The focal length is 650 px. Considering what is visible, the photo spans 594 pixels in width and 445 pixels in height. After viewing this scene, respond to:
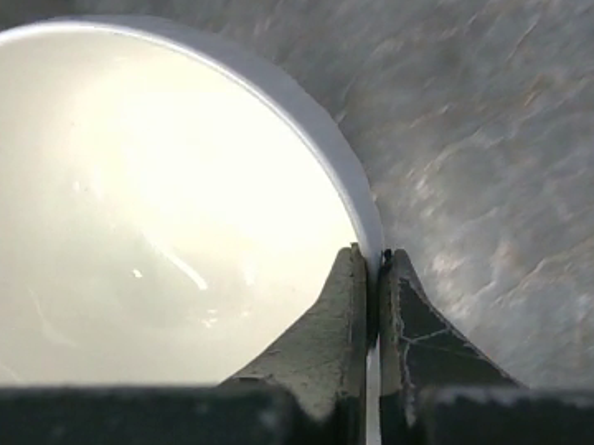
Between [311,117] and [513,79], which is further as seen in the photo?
[513,79]

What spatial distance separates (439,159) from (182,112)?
19.2cm

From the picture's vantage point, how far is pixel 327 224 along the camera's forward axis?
0.157m

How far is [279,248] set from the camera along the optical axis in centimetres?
17.1

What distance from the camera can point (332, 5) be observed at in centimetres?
32.0

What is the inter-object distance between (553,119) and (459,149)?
0.051 metres

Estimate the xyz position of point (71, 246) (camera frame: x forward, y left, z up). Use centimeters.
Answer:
(18.1, 5.9, -0.6)

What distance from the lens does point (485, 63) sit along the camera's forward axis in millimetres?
314

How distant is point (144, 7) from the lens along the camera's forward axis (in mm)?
331

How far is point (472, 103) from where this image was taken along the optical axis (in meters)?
0.317

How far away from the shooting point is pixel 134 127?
0.165m

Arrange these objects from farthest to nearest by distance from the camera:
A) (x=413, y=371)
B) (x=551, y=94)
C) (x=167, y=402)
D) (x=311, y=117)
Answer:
1. (x=551, y=94)
2. (x=311, y=117)
3. (x=413, y=371)
4. (x=167, y=402)

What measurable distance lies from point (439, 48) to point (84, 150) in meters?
0.204

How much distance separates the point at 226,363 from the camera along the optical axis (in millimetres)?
183

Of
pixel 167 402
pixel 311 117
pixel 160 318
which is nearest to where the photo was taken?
pixel 167 402

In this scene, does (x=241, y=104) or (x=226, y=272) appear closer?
(x=241, y=104)

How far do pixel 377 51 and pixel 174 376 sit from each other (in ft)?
0.659

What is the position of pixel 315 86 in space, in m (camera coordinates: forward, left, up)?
(0.326, -0.010, 0.069)

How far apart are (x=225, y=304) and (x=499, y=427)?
0.510 feet

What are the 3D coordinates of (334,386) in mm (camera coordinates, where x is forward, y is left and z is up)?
(77, -5, -19)

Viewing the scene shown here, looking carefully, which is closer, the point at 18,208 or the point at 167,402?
the point at 167,402

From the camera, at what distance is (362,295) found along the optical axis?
0.377ft

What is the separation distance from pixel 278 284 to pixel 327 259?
0.020m
